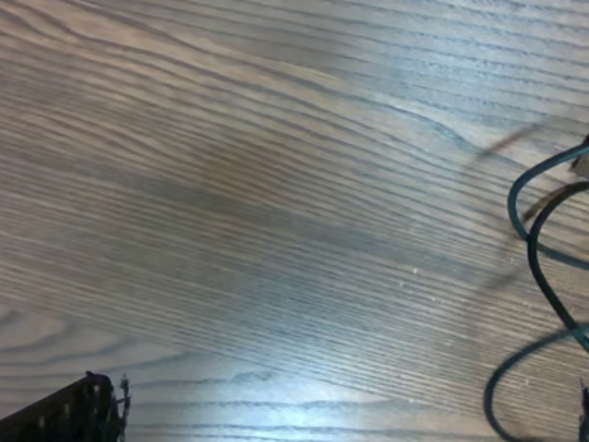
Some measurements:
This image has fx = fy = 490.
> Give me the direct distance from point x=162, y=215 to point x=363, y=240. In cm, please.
10.6 centimeters
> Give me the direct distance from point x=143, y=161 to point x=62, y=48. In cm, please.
6.3 centimeters
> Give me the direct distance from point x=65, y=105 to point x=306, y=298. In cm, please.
15.5 centimeters
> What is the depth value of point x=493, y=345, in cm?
26.5 centimeters
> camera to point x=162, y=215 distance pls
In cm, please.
26.5 centimeters
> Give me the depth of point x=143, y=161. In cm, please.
25.9 centimeters
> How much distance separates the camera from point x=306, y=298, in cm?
26.8 centimeters
